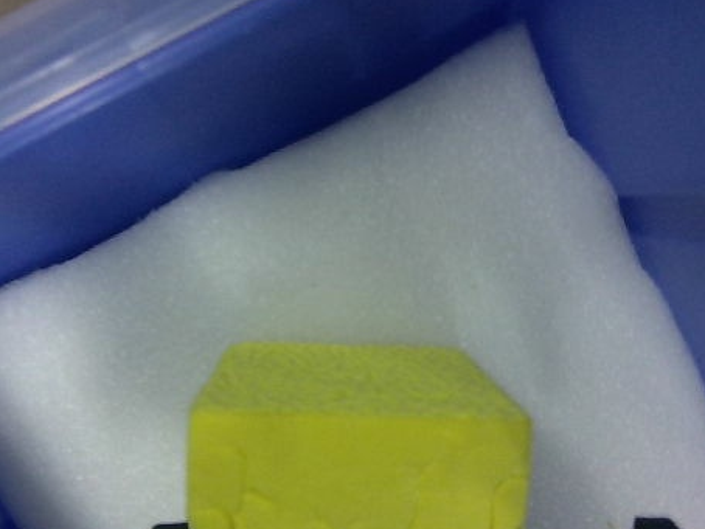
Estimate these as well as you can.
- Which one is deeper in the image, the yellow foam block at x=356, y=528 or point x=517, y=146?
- point x=517, y=146
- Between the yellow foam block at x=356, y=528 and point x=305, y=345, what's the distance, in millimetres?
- 63 mm
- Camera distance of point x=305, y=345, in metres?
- 0.174 m
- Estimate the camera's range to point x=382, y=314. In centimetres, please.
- 17.6 cm
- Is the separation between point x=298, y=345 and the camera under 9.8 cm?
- no
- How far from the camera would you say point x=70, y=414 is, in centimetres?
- 17.3 cm
